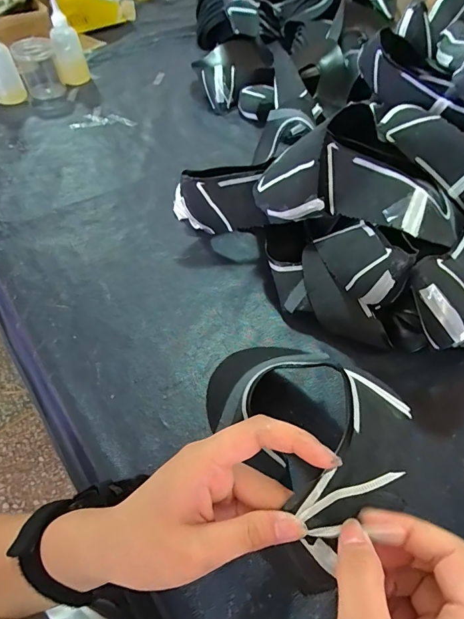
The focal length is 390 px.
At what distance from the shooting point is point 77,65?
35.34 inches

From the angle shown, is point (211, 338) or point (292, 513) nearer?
point (292, 513)

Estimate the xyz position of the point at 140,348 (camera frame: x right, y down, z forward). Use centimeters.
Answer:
(-10.2, 4.4, 43.1)

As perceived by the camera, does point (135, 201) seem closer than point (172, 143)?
Yes

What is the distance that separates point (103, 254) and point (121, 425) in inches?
10.08

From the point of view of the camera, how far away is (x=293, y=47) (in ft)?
2.986

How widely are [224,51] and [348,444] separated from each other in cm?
101.3

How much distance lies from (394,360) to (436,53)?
0.516 metres

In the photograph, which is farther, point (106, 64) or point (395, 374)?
point (106, 64)

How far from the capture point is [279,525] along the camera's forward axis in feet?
0.612

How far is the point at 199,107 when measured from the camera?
82.1cm

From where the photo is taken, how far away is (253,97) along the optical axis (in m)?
0.785

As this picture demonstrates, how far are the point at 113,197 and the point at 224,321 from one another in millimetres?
305

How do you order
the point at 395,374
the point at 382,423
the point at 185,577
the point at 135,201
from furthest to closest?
1. the point at 135,201
2. the point at 395,374
3. the point at 382,423
4. the point at 185,577

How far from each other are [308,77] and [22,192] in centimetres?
57.8

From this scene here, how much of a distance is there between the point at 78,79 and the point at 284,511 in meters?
1.038

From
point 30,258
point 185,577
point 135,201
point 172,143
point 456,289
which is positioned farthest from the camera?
point 172,143

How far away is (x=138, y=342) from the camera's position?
1.431ft

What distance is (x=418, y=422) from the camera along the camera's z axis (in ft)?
1.213

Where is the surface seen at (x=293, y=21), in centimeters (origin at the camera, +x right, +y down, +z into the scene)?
(14.1, -66.1, 95.5)

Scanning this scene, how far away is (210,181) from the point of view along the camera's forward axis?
489mm

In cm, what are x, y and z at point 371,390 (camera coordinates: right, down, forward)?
(10.1, 5.9, 27.8)

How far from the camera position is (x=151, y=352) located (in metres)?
0.428
